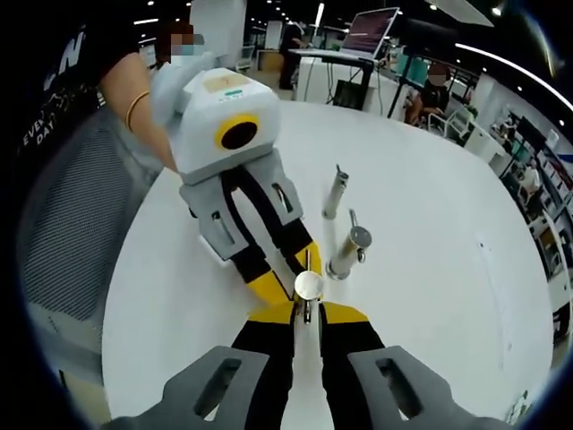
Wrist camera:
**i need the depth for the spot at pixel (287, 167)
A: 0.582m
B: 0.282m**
B

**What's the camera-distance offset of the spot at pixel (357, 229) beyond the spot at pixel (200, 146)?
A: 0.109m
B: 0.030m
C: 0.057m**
C

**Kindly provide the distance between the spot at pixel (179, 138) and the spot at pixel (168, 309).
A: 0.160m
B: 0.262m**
A

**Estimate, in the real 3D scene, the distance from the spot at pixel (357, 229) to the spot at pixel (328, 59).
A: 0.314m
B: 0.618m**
B

